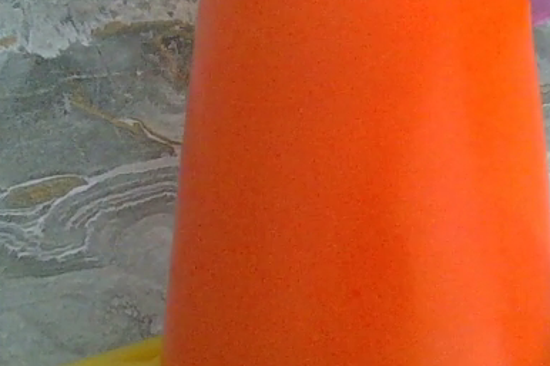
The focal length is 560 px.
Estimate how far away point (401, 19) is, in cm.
6.4
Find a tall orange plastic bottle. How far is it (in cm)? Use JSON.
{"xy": [364, 165], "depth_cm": 5.8}
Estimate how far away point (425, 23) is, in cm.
6.4
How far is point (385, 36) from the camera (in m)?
0.06
